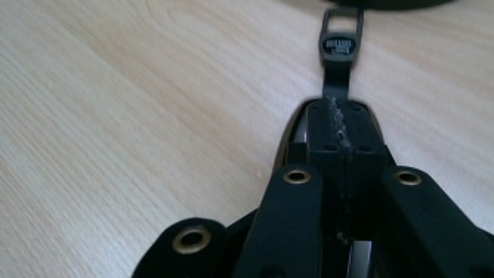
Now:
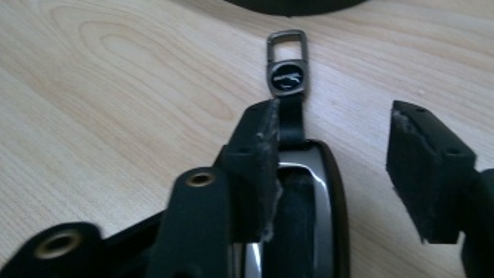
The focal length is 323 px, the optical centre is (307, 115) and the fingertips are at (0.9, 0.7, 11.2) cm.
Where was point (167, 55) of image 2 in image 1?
[237, 33]
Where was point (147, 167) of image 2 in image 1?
[211, 139]
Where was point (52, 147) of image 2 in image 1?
[110, 108]
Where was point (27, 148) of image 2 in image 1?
[83, 106]
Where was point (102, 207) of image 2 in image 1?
[160, 174]
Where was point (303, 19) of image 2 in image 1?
[380, 15]
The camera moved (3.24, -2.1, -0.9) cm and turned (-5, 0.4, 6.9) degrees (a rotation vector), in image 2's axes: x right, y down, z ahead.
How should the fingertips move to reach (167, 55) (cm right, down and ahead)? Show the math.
In image 1: (237, 33)
Lens distortion: small
Corrected for the turn = (237, 33) rotated by (5, -0.4, -6.9) degrees = (221, 12)
Parallax in x = 221 - 167 = 54 px
Pixels from centre = 221 - 307 = -86 px
Depth = (focal length * move right - pixels from centre * move ahead) / parallax = (323 * 3.24 - (-86) * (-0.9)) / 54 = (1046.52 - 77.4) / 54 = 969.12 / 54 = 17.9 cm
Right of the camera = (x - centre x) * depth / focal length = (167 - 307) * 17.9 / 323 = -7.8 cm
Down from the camera = (y - centre y) * depth / focal length = (55 - 115) * 17.9 / 323 = -3.3 cm
From the fingertips = (right, down, depth) - fingertips = (-7.8, -3.3, 17.9) - (0.9, 0.7, 11.2) = (-8.7, -4.0, 6.7) cm
Would the fingertips close on that exact spot? no
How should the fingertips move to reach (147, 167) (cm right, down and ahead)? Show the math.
In image 1: (211, 139)
Lens distortion: small
Corrected for the turn = (211, 139) rotated by (5, -0.4, -6.9) degrees = (211, 122)
Parallax in x = 211 - 147 = 64 px
Pixels from centre = 211 - 307 = -96 px
Depth = (focal length * move right - pixels from centre * move ahead) / parallax = (323 * 3.24 - (-96) * (-0.9)) / 64 = (1046.52 - 86.4) / 64 = 960.12 / 64 = 15.0 cm
Right of the camera = (x - centre x) * depth / focal length = (147 - 307) * 15.0 / 323 = -7.4 cm
Down from the camera = (y - centre y) * depth / focal length = (167 - 115) * 15.0 / 323 = 2.4 cm
From the fingertips = (right, down, depth) - fingertips = (-7.4, 2.4, 15.0) - (0.9, 0.7, 11.2) = (-8.3, 1.7, 3.8) cm
Would the fingertips close on that exact spot? no
